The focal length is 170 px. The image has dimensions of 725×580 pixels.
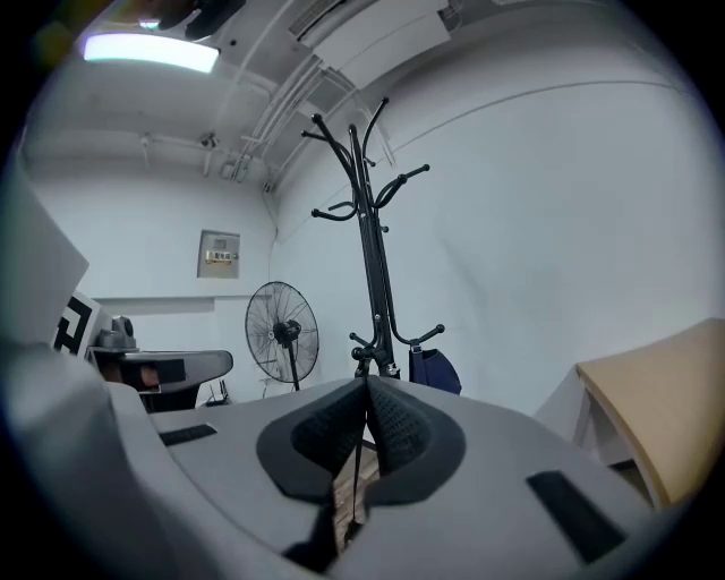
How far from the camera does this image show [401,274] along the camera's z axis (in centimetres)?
99.1

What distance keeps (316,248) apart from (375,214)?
49.08 inches

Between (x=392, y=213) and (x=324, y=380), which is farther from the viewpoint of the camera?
(x=324, y=380)

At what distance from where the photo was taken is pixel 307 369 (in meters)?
1.315

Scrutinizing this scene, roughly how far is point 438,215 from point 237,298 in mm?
2181

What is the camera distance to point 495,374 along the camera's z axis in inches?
25.80

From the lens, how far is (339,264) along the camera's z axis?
1347mm

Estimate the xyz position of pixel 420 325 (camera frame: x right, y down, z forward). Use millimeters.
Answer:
(306, 189, 913)

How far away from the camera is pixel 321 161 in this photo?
1554 millimetres

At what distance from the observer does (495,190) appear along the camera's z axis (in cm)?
65.1

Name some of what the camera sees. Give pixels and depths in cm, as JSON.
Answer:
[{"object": "low hook", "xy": [429, 334], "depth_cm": 38.2}]

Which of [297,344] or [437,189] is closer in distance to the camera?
[437,189]

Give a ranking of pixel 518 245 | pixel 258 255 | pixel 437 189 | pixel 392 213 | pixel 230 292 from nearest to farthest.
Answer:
pixel 518 245 < pixel 437 189 < pixel 392 213 < pixel 230 292 < pixel 258 255

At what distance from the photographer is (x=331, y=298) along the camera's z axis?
4.607ft

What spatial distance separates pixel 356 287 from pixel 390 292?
2.765 ft

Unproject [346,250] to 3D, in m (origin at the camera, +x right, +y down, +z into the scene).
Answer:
(-0.150, -0.314, 1.303)

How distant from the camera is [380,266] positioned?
398 mm

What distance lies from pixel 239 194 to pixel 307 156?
42.72 inches
